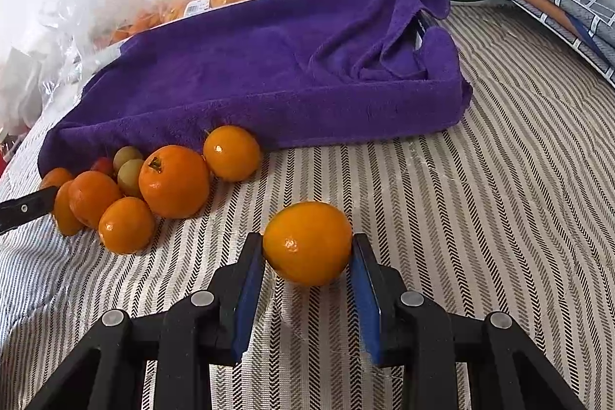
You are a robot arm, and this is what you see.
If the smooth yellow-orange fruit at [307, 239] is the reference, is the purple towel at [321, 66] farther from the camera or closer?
Farther.

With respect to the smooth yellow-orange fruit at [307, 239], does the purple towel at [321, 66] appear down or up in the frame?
Up.

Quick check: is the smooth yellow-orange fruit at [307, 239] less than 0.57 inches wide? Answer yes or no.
No.

